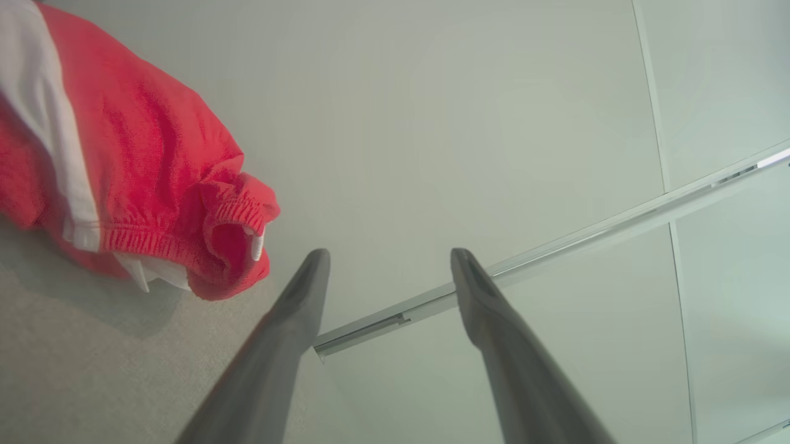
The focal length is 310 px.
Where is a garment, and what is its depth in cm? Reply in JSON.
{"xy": [142, 153], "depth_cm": 17.9}
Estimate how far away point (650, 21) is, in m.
0.611
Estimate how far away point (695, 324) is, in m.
0.812
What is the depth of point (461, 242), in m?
0.718
